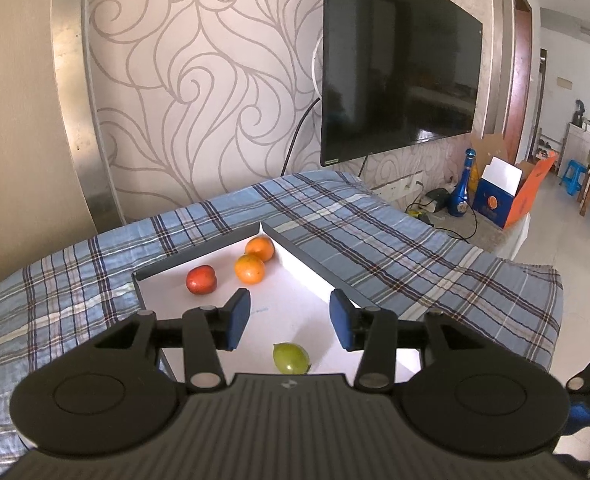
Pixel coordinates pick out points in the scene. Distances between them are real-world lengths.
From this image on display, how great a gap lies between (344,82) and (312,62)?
0.101 meters

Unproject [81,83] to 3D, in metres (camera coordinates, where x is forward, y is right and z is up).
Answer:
(0.296, -0.330, 0.237)

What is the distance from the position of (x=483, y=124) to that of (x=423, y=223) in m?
1.439

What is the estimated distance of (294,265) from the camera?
1.063 ft

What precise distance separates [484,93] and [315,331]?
1.652 m

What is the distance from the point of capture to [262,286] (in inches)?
12.49

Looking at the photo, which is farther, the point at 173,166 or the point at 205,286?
the point at 173,166

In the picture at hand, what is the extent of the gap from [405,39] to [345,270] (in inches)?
26.14

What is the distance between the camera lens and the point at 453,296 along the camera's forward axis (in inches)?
11.40

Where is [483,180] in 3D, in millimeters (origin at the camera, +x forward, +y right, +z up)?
(1115, 894, 273)

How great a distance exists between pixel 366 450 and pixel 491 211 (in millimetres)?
1428

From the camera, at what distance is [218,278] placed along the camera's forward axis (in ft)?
1.056

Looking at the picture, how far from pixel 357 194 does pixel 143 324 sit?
45.0 cm

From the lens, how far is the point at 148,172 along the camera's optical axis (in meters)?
0.501

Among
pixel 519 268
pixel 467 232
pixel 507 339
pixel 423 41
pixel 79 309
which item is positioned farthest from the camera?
pixel 467 232

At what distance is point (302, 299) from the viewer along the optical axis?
0.993 ft

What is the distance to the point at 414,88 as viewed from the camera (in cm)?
70.1

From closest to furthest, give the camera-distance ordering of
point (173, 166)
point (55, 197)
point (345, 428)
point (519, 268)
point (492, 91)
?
point (345, 428), point (519, 268), point (55, 197), point (173, 166), point (492, 91)

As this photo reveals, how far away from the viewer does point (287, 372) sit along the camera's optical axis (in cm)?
21.3

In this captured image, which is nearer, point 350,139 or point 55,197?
point 55,197

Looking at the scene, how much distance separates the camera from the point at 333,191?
49.9 cm

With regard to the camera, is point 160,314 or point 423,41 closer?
point 160,314

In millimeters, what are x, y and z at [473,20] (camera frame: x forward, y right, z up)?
(717, 734, 875)
